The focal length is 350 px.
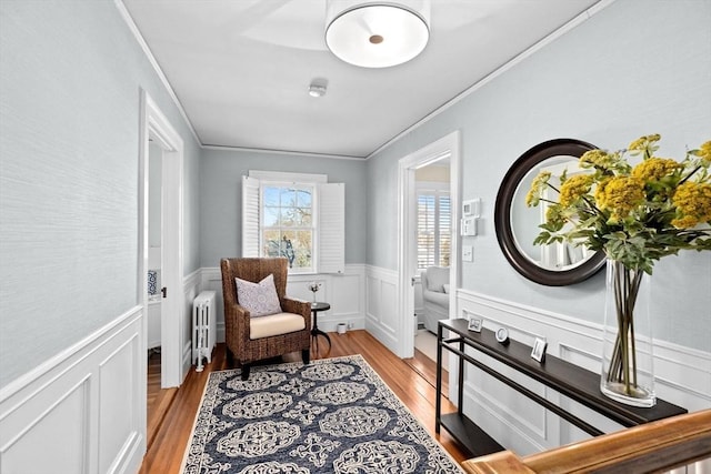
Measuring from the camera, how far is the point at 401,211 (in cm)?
382

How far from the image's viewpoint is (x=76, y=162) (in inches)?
52.2

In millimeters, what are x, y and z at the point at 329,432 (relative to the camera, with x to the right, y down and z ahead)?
(-179, 1344, 2375)

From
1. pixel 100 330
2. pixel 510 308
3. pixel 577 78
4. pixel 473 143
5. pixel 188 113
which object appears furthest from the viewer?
pixel 188 113

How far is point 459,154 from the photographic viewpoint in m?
2.76

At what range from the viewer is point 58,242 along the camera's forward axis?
1.21m

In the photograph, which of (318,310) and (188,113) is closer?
(188,113)

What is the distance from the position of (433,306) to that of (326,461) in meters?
2.83

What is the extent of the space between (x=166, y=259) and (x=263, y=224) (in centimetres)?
173

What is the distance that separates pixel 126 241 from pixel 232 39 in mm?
1293

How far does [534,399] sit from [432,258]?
12.9 feet

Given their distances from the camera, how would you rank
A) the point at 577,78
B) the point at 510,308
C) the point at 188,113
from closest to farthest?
the point at 577,78 → the point at 510,308 → the point at 188,113

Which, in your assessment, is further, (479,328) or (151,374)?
(151,374)

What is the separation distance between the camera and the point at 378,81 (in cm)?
255

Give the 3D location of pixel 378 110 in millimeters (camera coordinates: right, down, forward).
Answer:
(207, -1152, 3143)

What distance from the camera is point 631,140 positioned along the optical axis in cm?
155

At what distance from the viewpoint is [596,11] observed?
1693 millimetres

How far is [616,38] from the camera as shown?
1.62 m

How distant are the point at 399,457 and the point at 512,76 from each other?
250 cm

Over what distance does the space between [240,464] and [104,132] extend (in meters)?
1.93

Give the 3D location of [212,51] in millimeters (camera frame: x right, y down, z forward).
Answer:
(-890, -1157, 2154)

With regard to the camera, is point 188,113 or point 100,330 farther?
point 188,113

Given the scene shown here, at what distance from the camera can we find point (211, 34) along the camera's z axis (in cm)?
197
